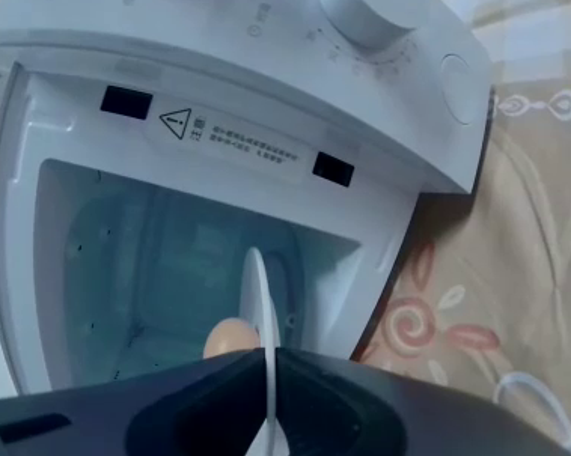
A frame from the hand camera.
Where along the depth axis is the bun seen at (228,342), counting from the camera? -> 13.1 centimeters.
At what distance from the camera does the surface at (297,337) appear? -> 17.0 centimeters.
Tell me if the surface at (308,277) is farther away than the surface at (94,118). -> Yep.
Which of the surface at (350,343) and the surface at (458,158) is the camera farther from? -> The surface at (350,343).
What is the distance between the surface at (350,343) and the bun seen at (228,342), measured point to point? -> 8.6 centimeters.
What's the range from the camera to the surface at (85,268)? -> 17.6 centimeters.
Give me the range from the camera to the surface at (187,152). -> 9.0 centimeters.
